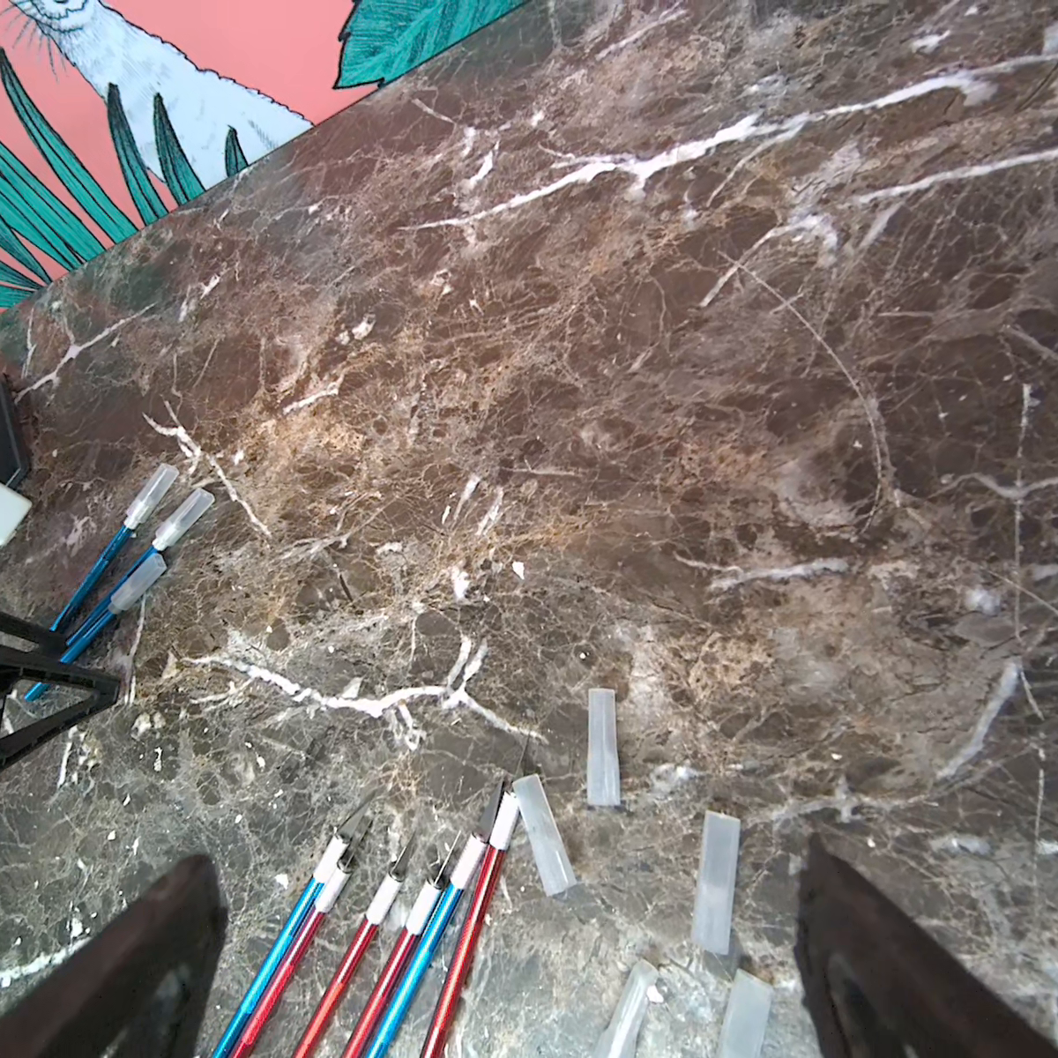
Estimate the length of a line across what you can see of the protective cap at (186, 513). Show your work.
True size ≈ 4.8 cm
Endpoints: (153, 547), (208, 492)
Apparent size = √((208 − 153)² + (547 − 492)²) = 78 px
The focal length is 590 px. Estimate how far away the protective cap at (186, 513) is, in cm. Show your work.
Distance from the camera = focal length × true size / apparent size = 590 × 4.8 / 78 = 36.3 cm
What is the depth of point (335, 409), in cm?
34.7
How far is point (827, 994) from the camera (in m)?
0.09
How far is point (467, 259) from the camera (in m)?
0.33
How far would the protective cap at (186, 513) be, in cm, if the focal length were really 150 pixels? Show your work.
Distance from the camera = focal length × true size / apparent size = 150 × 4.8 / 78 = 9.2 cm
